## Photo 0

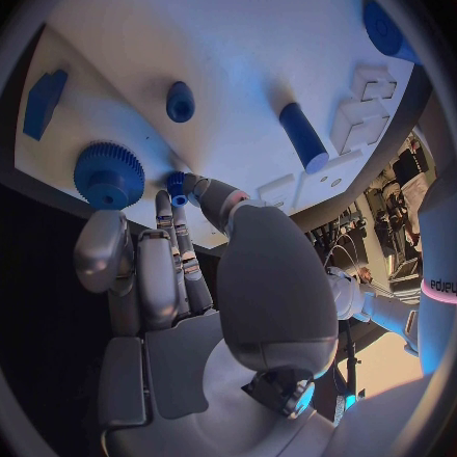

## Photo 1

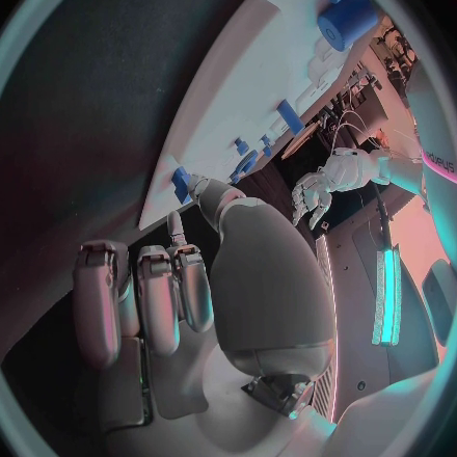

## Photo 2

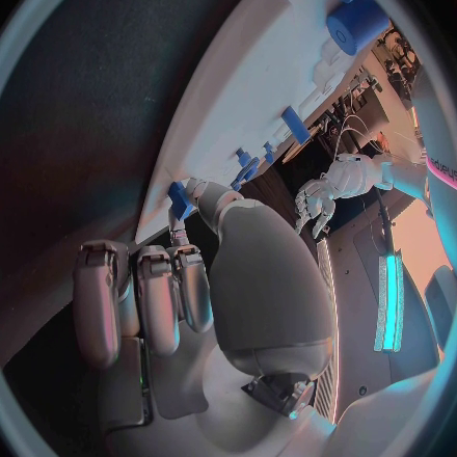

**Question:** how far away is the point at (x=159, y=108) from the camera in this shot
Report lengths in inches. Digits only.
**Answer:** 2

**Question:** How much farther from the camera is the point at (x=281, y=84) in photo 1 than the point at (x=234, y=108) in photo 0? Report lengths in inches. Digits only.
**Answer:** 1

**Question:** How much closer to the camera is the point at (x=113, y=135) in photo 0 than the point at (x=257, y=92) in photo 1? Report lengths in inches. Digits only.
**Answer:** 1

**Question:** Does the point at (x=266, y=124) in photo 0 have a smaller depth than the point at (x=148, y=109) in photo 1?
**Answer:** no

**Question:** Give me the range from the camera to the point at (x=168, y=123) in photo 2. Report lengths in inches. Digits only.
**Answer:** 3

